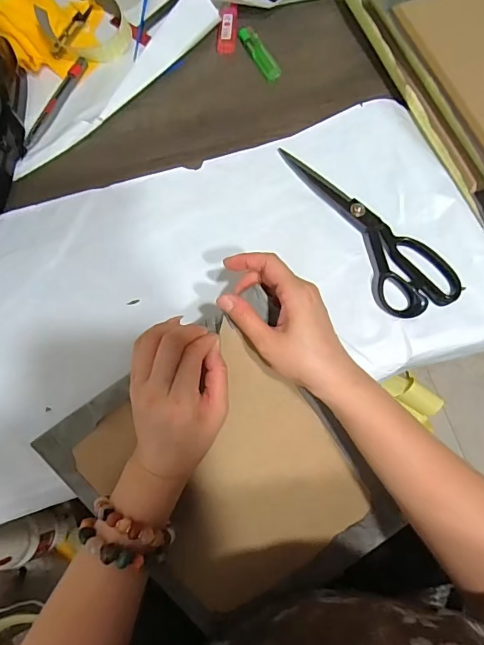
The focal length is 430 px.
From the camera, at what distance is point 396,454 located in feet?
1.143

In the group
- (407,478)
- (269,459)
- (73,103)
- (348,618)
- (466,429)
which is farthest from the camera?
(466,429)

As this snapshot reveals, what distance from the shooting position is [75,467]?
391mm

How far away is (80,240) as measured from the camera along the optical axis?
0.476 meters

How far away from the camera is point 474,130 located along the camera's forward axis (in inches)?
18.75

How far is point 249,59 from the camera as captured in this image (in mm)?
542

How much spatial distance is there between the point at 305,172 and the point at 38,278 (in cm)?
31.8

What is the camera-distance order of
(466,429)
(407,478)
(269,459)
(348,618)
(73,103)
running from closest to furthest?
1. (348,618)
2. (407,478)
3. (269,459)
4. (73,103)
5. (466,429)

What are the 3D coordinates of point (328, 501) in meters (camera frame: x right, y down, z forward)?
(0.088, 0.184, 0.438)

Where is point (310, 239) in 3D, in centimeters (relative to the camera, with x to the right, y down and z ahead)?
(7.5, -9.1, 46.9)

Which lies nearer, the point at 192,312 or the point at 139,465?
the point at 139,465

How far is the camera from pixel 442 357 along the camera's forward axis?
0.437 metres

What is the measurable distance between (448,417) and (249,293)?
0.936 meters

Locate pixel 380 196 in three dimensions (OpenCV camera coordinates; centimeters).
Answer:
(15.3, -14.0, 47.3)

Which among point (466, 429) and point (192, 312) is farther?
point (466, 429)

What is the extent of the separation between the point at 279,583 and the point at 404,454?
0.209 m

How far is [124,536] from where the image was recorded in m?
0.330

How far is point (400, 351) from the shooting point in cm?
42.7

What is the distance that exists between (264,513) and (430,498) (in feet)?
0.546

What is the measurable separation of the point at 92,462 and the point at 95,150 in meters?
0.361

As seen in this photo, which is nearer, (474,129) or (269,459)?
(269,459)

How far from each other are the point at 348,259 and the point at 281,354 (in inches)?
6.51

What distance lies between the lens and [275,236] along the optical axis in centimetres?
47.3
